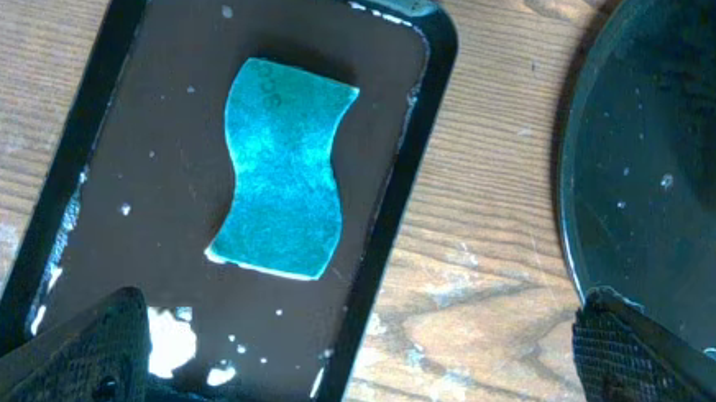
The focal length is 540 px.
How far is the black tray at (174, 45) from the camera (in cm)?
30.3
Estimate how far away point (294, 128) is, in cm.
30.7
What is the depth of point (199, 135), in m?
0.322
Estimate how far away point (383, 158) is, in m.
0.341
